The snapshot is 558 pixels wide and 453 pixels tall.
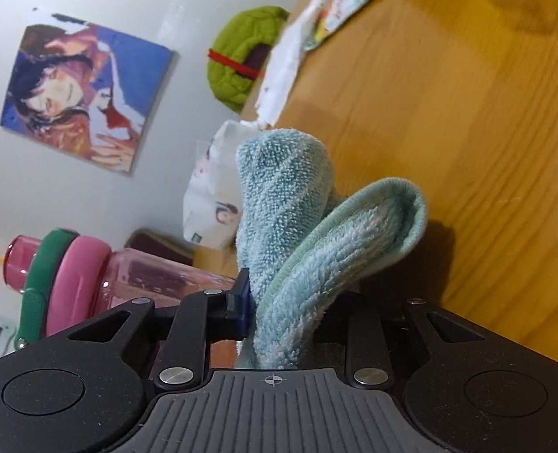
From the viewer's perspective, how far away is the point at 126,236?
1.75m

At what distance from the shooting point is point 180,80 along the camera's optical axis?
4.713 feet

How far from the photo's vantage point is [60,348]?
0.194 ft

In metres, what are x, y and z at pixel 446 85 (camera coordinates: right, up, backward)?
(0.088, 0.072, -0.145)

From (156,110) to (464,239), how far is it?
162.7cm

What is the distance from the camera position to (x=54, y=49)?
120.9cm

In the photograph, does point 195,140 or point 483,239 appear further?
point 195,140

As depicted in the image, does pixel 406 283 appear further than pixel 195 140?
No

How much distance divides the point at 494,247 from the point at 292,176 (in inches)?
3.08

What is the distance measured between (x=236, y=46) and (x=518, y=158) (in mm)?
1414

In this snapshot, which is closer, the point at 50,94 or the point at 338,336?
the point at 338,336

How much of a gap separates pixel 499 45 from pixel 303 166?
4.52 inches

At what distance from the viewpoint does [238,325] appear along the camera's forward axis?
0.09 m

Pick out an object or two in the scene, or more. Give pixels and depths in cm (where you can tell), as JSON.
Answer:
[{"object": "bottle", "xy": [147, 272]}, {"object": "folded light-blue cloth", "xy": [292, 215], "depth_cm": 10.2}]

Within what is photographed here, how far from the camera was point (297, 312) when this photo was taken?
8.5 cm

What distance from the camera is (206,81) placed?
4.794 feet

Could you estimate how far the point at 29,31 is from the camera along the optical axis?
1119 mm

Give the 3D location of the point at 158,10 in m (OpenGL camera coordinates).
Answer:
(-0.582, 1.027, -1.259)
